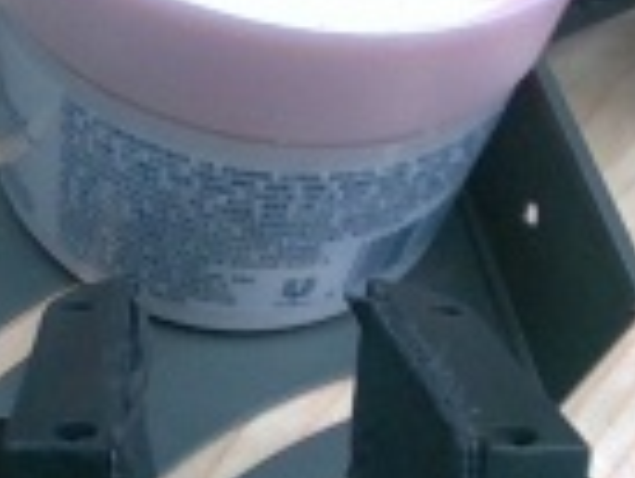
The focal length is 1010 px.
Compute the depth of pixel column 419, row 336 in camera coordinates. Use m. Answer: 0.095m
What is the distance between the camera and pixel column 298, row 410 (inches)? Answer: 7.0in
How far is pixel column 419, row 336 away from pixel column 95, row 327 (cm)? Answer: 3.0cm
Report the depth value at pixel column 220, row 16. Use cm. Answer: 12.9cm
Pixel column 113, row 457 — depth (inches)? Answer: 2.9in
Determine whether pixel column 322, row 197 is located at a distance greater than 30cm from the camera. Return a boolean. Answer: False
